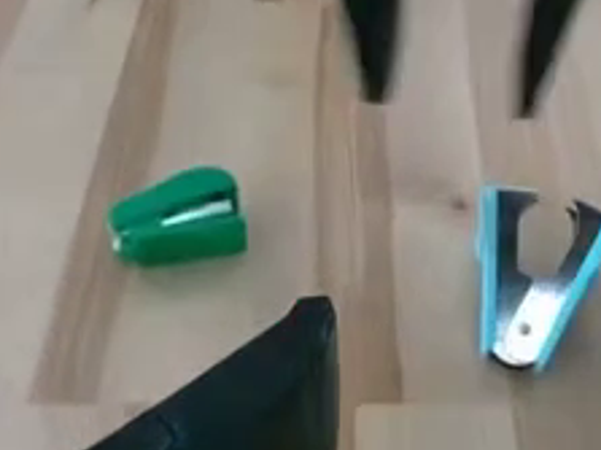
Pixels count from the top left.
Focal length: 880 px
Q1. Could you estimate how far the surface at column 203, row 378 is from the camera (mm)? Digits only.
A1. 86

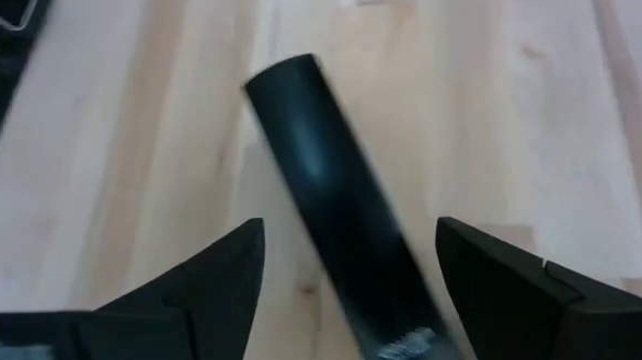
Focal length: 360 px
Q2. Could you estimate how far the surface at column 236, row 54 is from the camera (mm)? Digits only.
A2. 195

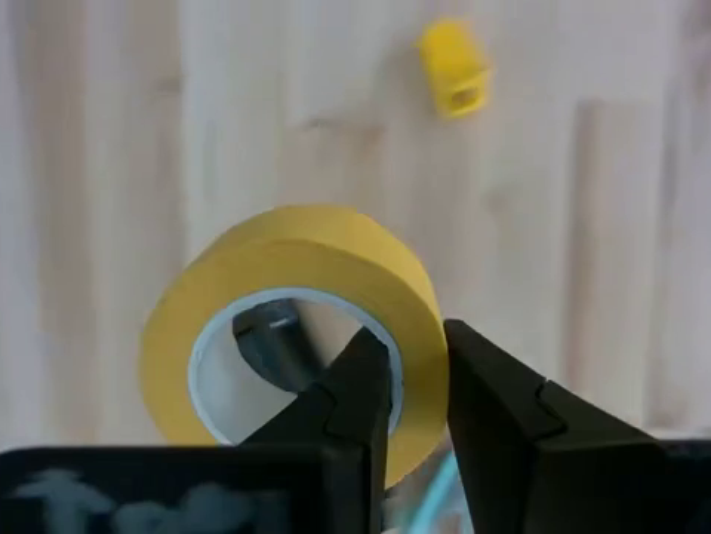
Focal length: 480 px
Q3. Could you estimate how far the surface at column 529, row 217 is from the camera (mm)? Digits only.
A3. 217

